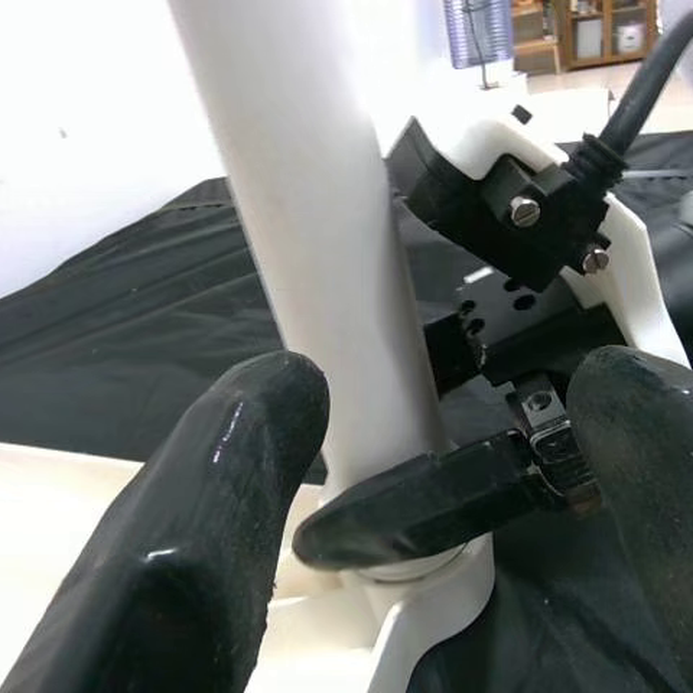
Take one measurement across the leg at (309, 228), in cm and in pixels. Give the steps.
Physical size: about 3.5 cm
Edge pixels: (251, 247), (389, 203)
Apparent size = sqrt((389 - 251)^2 + (247 - 203)^2) = 145 px
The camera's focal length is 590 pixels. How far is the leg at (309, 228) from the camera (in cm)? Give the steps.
Depth = focal length * physical size / apparent size = 590 * 3.5 / 145 = 14.2 cm
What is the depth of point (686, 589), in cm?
6.7
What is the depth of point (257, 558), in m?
0.071
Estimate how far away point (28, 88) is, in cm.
57.7
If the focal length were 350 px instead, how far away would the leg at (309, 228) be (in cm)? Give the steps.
Depth = focal length * physical size / apparent size = 350 * 3.5 / 145 = 8.4 cm
